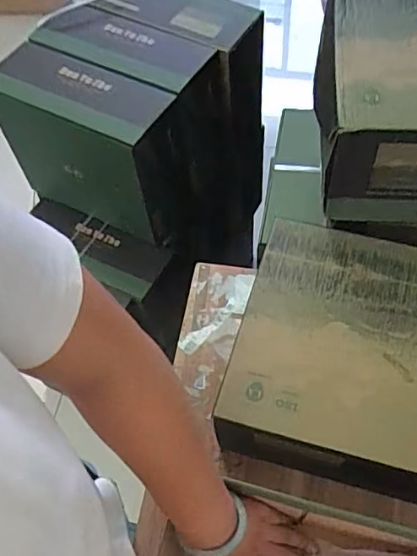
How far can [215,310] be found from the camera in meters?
0.724

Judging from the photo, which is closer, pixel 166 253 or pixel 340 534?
pixel 340 534

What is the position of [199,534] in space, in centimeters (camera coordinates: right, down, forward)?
(-0.8, 22.6, 44.7)

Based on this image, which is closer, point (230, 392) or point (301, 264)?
point (230, 392)

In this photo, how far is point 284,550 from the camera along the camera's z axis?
53.2cm

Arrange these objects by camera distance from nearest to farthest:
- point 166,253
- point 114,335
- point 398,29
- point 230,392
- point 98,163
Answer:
1. point 114,335
2. point 230,392
3. point 398,29
4. point 98,163
5. point 166,253

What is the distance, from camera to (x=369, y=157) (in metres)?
0.534

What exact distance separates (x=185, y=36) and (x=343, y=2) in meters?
0.451

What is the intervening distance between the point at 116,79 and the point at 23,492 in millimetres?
868

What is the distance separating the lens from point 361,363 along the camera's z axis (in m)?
0.528

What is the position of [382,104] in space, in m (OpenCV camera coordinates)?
(0.164, -0.160, 0.521)

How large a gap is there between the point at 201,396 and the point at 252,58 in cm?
70.5

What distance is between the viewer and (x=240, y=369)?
53.5cm

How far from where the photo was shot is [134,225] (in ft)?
3.530

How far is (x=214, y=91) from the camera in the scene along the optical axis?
98.9 cm

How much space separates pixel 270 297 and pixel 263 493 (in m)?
0.209

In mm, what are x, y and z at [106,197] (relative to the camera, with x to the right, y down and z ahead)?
(-190, -147, 1043)

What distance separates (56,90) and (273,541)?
80.7 cm

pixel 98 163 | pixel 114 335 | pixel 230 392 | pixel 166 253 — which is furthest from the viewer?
pixel 166 253

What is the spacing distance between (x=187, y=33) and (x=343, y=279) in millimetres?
638

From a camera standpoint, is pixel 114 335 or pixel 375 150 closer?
pixel 114 335

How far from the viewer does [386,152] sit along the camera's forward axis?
0.526 metres

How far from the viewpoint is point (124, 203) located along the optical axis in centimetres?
103.6
